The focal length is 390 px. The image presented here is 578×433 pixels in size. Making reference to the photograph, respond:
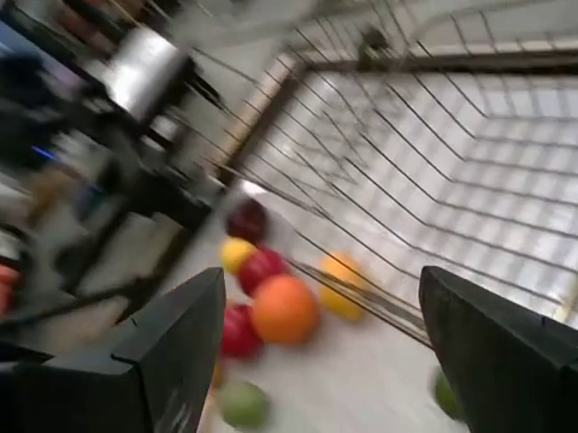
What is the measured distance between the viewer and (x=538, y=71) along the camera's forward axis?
16.73 inches

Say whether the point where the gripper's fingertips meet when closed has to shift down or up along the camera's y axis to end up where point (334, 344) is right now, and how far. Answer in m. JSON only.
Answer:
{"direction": "down", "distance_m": 0.120}

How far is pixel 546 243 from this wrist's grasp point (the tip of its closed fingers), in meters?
0.31

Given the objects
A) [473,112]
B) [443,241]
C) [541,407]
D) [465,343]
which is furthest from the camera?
[473,112]

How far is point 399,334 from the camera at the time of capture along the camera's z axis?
1.244ft

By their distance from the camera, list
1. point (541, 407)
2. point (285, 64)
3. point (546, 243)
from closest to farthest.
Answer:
point (541, 407) < point (546, 243) < point (285, 64)

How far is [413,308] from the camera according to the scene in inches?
15.05

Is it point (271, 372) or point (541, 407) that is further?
point (271, 372)

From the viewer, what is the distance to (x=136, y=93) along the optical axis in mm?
1188

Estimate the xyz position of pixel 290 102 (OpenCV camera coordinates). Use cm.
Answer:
(0.4, -22.5, 77.5)

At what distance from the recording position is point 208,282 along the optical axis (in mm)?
94

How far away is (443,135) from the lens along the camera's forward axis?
471 millimetres

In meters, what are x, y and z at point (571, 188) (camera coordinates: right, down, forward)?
(0.248, -0.025, 0.342)

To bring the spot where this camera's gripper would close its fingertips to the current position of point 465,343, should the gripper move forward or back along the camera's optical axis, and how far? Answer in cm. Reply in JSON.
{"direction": "back", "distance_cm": 2.6}

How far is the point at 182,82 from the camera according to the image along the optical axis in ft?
3.94

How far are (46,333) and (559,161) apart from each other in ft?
2.71

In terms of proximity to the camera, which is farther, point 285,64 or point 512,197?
point 285,64

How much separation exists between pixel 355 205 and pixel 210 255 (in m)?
0.30

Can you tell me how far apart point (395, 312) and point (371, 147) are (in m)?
0.25

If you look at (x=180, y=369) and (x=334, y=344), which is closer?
(x=180, y=369)

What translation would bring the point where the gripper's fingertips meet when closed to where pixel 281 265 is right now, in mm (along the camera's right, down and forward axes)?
(-20, 43, 390)

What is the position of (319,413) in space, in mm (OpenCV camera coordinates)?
(31, 199, 393)

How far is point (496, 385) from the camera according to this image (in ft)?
0.24

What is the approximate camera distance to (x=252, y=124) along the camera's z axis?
0.79 metres

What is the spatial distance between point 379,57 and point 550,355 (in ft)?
2.14

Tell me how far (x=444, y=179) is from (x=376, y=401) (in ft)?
0.80

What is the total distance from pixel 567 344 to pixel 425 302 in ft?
0.13
